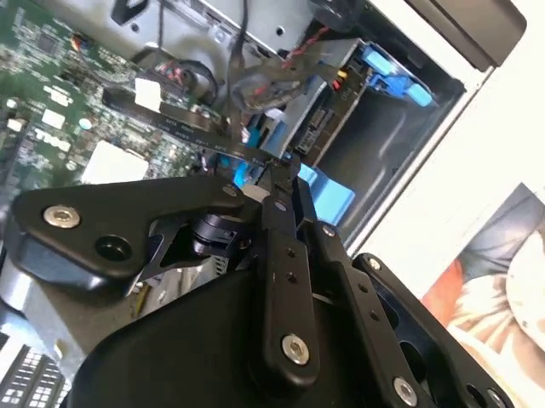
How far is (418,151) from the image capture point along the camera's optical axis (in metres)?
0.202

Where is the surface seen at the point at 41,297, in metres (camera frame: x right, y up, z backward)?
(-0.044, -0.018, -0.064)

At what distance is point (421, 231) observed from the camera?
45.0 centimetres

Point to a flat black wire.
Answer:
(188, 131)

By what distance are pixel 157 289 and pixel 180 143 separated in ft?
0.465

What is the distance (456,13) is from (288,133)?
4.13 inches

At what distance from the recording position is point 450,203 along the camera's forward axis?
17.36 inches

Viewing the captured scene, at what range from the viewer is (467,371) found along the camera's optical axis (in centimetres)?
8.4

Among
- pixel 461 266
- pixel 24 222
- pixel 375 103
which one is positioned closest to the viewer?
pixel 24 222

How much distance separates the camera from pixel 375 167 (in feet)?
0.776

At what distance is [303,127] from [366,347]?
14.8 centimetres

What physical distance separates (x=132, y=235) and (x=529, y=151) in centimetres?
51.7

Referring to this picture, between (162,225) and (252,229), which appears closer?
(162,225)

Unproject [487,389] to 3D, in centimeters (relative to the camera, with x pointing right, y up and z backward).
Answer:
(5.3, -4.6, -8.1)

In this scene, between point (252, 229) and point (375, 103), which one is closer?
point (252, 229)

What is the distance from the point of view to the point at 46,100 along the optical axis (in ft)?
0.902

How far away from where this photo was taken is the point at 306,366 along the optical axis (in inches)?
2.44

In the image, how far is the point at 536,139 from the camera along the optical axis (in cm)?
42.6
